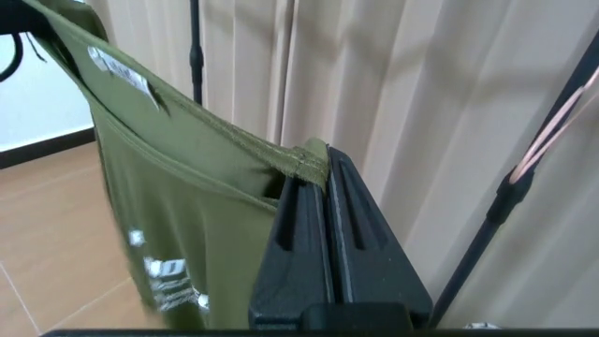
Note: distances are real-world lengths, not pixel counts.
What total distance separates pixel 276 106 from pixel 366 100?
29.3cm

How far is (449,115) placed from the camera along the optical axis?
67.4 cm

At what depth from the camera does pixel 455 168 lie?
72.0 centimetres

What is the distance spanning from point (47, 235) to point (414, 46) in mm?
1423

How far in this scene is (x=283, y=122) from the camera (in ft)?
3.06

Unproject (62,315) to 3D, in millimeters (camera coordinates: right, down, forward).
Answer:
(-737, 450, 937)

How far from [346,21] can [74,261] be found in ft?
3.95

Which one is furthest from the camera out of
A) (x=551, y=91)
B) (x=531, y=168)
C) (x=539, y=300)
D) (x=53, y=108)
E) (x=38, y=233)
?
(x=53, y=108)

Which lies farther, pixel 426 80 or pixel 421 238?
pixel 421 238

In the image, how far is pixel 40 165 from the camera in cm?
148.7

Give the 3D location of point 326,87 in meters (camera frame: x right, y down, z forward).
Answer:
(0.069, -0.221, 0.819)

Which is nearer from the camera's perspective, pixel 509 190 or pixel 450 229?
pixel 509 190

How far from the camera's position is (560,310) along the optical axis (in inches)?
29.91

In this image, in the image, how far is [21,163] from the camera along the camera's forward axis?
148.6 cm

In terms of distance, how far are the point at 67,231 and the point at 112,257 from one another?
24.7cm

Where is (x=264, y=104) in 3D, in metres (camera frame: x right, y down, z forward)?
(-0.110, -0.202, 0.939)

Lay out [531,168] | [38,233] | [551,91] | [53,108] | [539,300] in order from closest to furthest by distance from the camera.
[531,168] < [551,91] < [539,300] < [38,233] < [53,108]

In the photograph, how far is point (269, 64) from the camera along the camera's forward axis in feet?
2.83

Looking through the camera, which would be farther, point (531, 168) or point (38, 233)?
point (38, 233)

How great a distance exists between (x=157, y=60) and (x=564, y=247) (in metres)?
1.32

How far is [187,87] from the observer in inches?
44.44

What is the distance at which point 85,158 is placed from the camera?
5.111ft

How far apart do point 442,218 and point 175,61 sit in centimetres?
99.2
